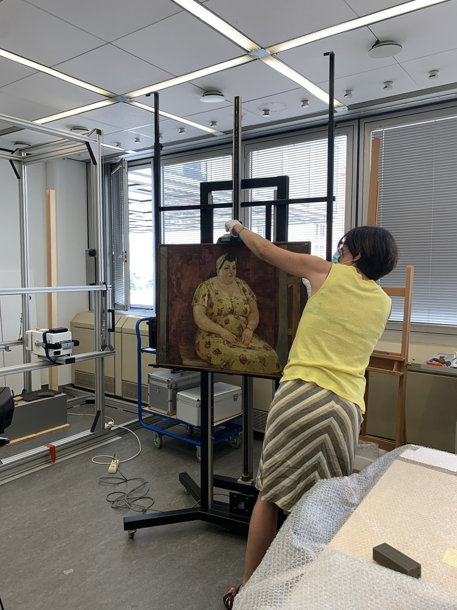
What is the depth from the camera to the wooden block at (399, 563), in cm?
81.8
